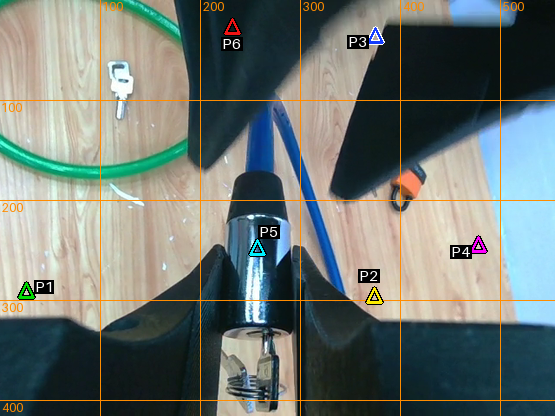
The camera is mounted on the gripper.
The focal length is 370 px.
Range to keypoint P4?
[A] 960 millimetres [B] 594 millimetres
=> [B] 594 millimetres
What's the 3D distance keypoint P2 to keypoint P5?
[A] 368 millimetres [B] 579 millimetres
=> [A] 368 millimetres
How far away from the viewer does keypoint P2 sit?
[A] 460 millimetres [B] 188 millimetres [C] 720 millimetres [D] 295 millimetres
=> [A] 460 millimetres
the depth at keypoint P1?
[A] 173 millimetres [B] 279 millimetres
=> [B] 279 millimetres
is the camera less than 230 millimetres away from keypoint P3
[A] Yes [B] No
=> [B] No
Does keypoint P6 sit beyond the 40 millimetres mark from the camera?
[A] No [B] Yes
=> [B] Yes
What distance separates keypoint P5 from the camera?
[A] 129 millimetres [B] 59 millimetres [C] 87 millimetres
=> [A] 129 millimetres
